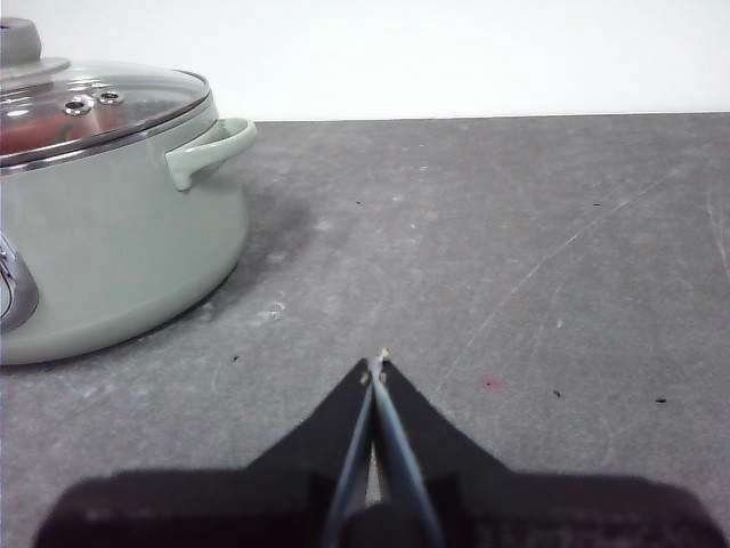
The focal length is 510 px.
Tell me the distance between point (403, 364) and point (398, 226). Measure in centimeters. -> About 18.5 centimetres
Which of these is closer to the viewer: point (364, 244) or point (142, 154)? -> Point (142, 154)
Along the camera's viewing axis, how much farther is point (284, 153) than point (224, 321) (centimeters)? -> About 30.0 centimetres
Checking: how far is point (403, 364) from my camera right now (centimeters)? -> About 31.4 centimetres
